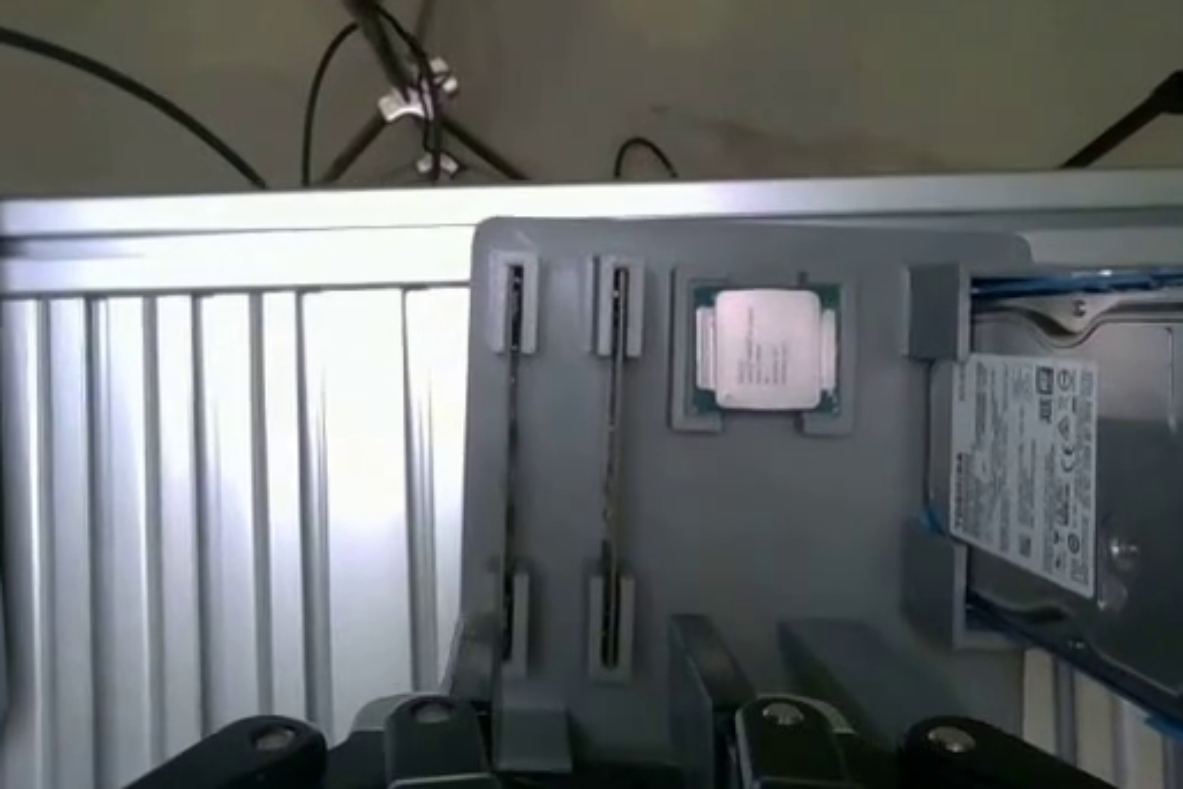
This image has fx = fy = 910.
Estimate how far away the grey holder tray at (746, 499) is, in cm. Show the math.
True span ≈ 16.7 cm
Edges: (466, 490), (923, 500)
Span in pixels = √((923 - 466)² + (500 - 490)²) = 457 px
Depth = focal length · true span / span in pixels = 910 · 16.7 / 457 = 33.3 cm
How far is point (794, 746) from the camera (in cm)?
9.2
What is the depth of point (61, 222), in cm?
33.8
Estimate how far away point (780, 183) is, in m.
0.342
